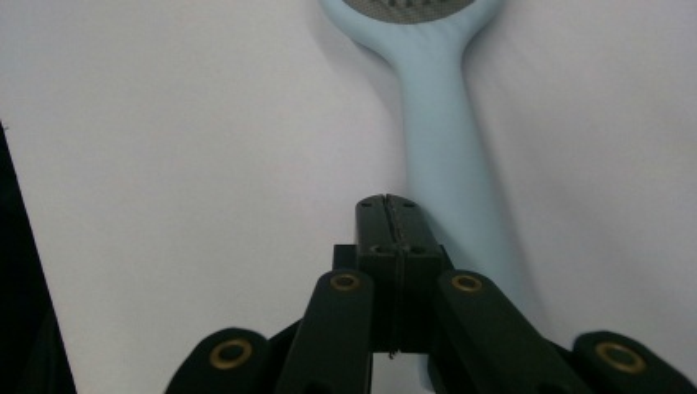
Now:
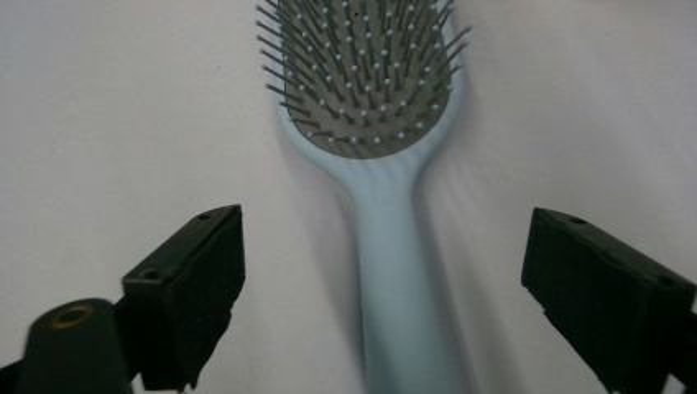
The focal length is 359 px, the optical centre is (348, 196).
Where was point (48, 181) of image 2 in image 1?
[90, 125]
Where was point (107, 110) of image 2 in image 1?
[143, 47]
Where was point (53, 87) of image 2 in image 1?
[83, 36]
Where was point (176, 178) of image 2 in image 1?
[226, 97]
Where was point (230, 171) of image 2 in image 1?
[283, 80]
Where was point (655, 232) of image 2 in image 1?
out of view
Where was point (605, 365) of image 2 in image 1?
on the gripper
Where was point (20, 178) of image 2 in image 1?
[61, 127]
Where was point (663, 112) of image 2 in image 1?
out of view
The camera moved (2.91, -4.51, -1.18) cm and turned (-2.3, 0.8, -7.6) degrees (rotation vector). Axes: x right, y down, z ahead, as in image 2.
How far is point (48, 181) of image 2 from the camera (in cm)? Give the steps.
Match in image 1: (90, 125)
Lens distortion: small
Corrected for the turn = (90, 125) rotated by (2.3, -0.8, 7.6) degrees = (92, 74)
Parallax in y = 74 - 181 = -107 px
Pixels from centre = 74 - 196 = -122 px
Depth = (focal length · move down - pixels from centre · move ahead) / parallax = (359 · (-4.51) - (-122) · (-1.18)) / (-107) = (-1619.09 - 143.96) / (-107) = -1763.05 / (-107) = 16.5 cm
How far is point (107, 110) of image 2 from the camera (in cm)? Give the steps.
Match in image 1: (143, 47)
Lens distortion: small
Corrected for the turn = (143, 47) rotated by (2.3, -0.8, 7.6) degrees = (155, 2)
Parallax in y = 2 - 110 = -108 px
Pixels from centre = 2 - 196 = -194 px
Depth = (focal length · move down - pixels from centre · move ahead) / parallax = (359 · (-4.51) - (-194) · (-1.18)) / (-108) = (-1619.09 - 228.92) / (-108) = -1848.01 / (-108) = 17.1 cm
